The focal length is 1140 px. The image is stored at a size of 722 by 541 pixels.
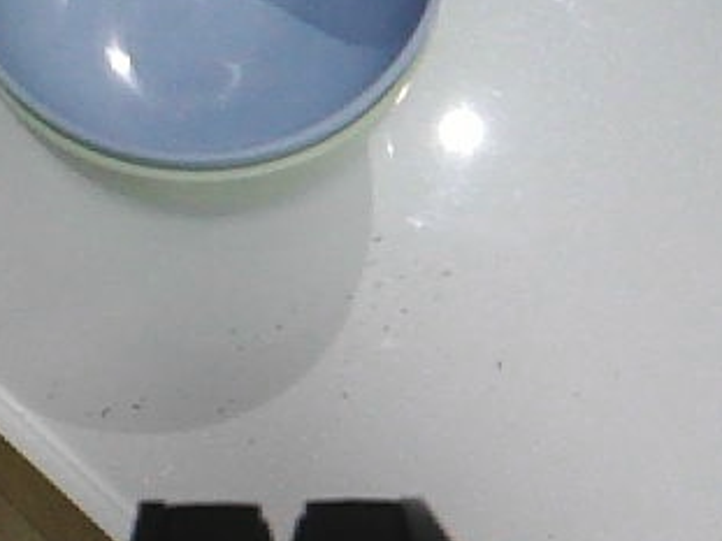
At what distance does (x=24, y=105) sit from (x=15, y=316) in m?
0.073

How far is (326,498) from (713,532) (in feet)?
0.354

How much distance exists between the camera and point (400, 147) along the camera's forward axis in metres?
0.370

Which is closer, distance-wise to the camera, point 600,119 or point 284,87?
point 284,87

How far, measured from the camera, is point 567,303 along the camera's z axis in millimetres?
352

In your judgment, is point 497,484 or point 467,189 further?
point 467,189

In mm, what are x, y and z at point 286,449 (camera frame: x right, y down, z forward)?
(-21, 51, 325)

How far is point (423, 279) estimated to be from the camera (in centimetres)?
35.1

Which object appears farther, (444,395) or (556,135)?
(556,135)

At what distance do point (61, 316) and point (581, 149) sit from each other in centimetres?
17.3

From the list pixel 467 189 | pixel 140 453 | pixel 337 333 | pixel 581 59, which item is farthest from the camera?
pixel 581 59

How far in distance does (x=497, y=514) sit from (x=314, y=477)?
0.170 ft

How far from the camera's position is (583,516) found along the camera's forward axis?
1.067 ft

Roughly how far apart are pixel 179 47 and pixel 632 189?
0.149 metres

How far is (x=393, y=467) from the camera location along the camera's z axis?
1.070ft

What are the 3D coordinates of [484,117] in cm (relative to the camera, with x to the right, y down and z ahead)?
(4.0, -5.0, 37.7)

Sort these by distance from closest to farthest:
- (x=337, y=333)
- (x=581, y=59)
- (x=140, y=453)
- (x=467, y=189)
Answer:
1. (x=140, y=453)
2. (x=337, y=333)
3. (x=467, y=189)
4. (x=581, y=59)

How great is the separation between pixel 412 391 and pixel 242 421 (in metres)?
0.050

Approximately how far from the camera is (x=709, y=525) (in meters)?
0.328

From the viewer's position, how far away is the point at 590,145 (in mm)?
376

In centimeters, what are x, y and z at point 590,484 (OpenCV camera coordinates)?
(6.4, 6.0, 33.0)

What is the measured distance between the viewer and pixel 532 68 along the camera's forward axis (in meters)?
0.387

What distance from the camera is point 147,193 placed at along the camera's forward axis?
0.308 meters
